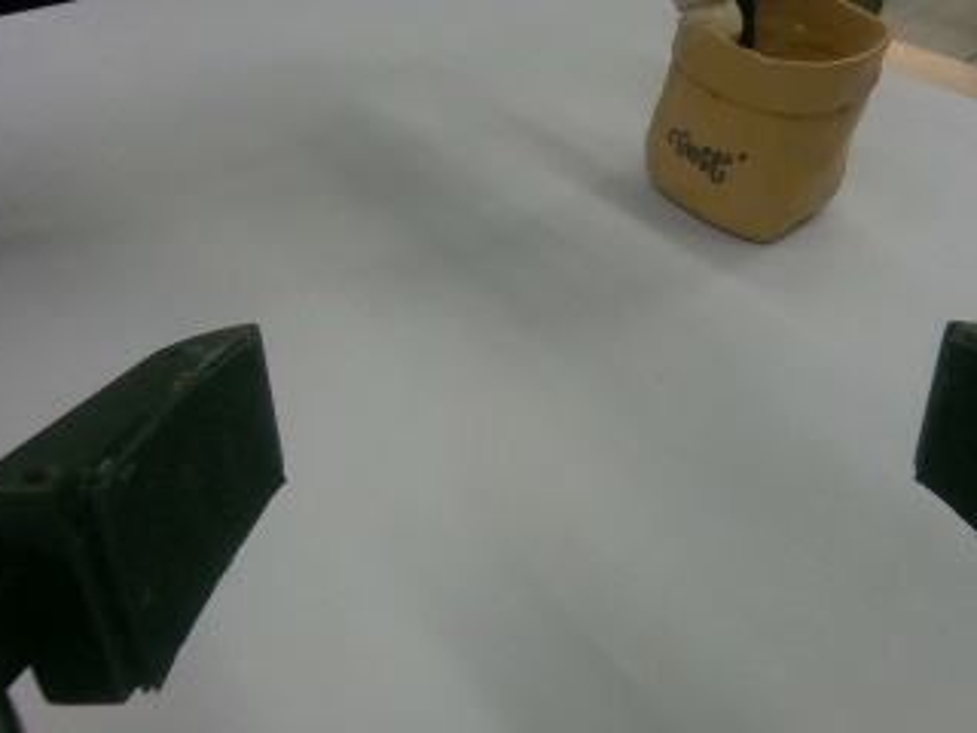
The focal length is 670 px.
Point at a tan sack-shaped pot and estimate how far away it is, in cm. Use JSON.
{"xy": [755, 114], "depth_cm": 24.3}
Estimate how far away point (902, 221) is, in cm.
29.3
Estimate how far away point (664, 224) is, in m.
0.292
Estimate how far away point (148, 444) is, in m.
0.063
